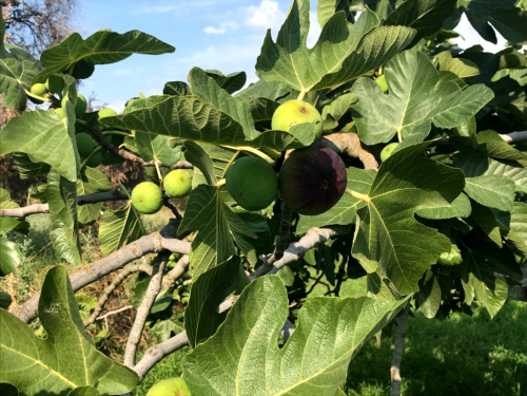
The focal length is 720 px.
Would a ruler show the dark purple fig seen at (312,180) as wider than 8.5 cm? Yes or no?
no
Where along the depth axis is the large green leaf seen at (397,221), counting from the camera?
62.2 cm
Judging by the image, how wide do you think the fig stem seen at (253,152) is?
0.4 cm
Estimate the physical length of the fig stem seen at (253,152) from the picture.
3.8 cm
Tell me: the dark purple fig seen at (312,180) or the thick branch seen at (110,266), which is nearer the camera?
the dark purple fig
